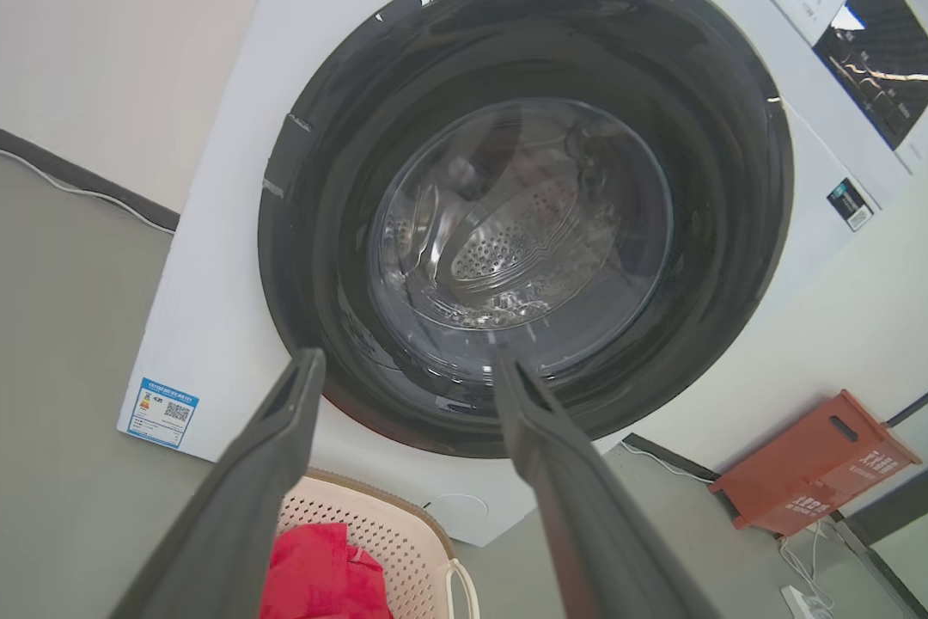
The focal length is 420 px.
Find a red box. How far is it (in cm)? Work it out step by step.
Pixel: (839, 452)
Edge pixels: (786, 431), (837, 507)
Apparent size = √((837 - 786)² + (507 - 431)²) = 92 px
True size ≈ 25.4 cm
Distance = focal length · true size / apparent size = 420 · 25.4 / 92 = 116.0 cm
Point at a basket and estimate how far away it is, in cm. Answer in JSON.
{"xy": [397, 531], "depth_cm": 51.8}
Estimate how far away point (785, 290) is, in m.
0.432
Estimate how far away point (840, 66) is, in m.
0.342
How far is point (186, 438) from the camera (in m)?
0.537
